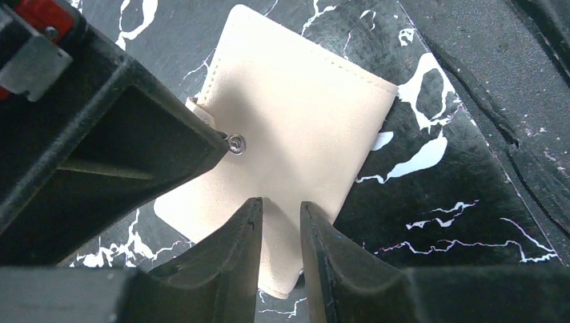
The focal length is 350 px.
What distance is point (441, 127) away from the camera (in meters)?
0.131

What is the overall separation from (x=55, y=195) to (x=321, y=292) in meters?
0.068

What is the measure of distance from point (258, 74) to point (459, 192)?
9.0 centimetres

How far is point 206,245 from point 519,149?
4.54 inches

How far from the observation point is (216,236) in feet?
0.329

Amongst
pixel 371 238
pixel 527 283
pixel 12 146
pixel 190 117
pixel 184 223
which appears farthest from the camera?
pixel 184 223

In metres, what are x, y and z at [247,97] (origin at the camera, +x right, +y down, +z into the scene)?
(-0.015, -0.026, 0.143)

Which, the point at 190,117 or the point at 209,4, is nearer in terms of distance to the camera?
the point at 190,117

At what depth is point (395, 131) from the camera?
0.455ft

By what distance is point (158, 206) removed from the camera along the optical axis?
0.176m

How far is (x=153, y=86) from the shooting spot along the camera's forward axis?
0.074 m

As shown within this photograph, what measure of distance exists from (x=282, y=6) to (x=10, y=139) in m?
0.128

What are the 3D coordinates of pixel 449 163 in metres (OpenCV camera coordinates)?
(0.062, 0.001, 0.130)

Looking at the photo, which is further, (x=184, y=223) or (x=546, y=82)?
(x=184, y=223)

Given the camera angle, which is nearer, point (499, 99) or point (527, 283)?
point (527, 283)

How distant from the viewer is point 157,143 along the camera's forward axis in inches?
3.95

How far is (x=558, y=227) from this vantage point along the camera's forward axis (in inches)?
4.91

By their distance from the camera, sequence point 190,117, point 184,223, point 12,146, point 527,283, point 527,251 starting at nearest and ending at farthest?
point 527,283
point 12,146
point 190,117
point 527,251
point 184,223

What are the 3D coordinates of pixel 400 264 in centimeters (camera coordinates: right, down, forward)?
(4.7, 4.2, 14.1)

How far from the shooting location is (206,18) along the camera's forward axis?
0.179 metres

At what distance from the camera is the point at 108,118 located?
0.268 ft

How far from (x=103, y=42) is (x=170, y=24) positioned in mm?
141

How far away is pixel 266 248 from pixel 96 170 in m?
0.089
